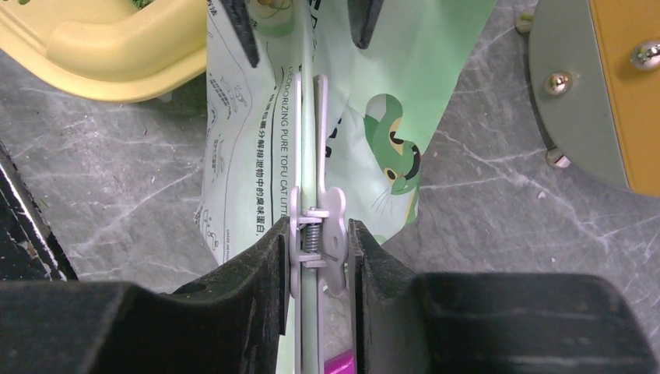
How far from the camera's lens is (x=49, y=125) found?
27.9 cm

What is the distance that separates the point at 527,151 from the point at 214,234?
0.344m

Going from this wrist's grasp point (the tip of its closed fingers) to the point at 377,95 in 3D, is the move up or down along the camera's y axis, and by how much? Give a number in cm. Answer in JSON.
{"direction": "up", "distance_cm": 6.7}

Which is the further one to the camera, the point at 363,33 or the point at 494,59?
the point at 494,59

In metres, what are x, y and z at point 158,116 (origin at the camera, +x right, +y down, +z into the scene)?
(-0.157, -0.061, 0.297)

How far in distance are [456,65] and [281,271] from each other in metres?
0.132

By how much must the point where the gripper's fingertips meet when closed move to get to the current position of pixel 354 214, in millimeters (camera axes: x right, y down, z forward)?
(18, 0, 70)

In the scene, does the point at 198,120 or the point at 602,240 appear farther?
the point at 602,240

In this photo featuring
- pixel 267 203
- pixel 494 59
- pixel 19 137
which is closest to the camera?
pixel 267 203

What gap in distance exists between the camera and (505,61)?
0.372 metres

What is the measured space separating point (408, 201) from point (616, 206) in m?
0.340

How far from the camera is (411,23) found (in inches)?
6.47

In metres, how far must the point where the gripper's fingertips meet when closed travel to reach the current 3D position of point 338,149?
0.067

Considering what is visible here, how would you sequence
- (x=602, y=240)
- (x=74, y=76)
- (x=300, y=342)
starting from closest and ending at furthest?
(x=300, y=342) → (x=74, y=76) → (x=602, y=240)

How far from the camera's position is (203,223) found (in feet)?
0.725

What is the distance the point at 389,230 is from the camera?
0.759 ft

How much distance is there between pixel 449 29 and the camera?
6.39 inches

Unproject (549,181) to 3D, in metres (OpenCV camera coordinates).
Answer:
(0.245, -0.005, 0.386)

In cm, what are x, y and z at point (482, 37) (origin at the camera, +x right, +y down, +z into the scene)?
(16.0, -16.2, 36.6)

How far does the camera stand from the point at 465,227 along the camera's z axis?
363 millimetres

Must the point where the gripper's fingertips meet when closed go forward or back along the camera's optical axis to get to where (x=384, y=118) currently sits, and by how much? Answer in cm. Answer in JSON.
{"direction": "forward", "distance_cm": 4.2}

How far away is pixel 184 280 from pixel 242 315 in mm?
257

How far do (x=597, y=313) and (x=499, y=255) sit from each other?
1.245 ft

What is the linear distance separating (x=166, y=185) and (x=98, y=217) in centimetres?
6.1

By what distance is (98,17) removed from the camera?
0.203 m

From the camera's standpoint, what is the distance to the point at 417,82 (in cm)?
17.7

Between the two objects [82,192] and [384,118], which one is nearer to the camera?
[384,118]
